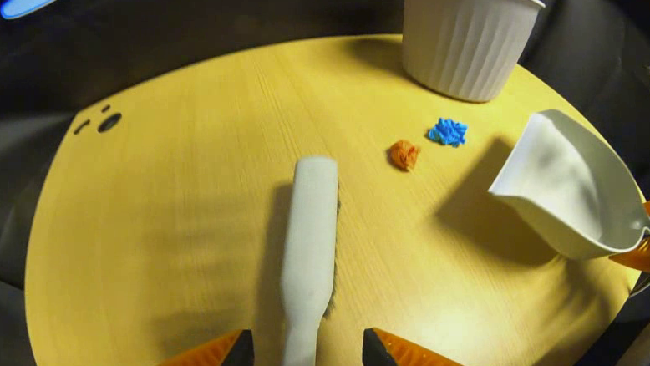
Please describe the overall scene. A light wooden tabletop holds a long pale object with a narrow handle, two small crumpled scraps, one blue and one orange, and a ribbed white container. A white scoop-like object is held at the right by something with orange parts. Two orange and black gripper fingers are visible at the bottom edge, and the surroundings are dark.
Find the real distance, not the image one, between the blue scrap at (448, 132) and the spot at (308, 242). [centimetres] approximately 23.5 centimeters
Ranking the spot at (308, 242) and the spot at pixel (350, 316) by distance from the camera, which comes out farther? the spot at pixel (350, 316)
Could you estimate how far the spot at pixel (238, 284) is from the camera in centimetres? approximately 19.9 centimeters
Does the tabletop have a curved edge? Yes, it does.
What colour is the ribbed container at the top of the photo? The ribbed container is white.
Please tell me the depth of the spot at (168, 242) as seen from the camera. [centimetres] approximately 21.5 centimeters
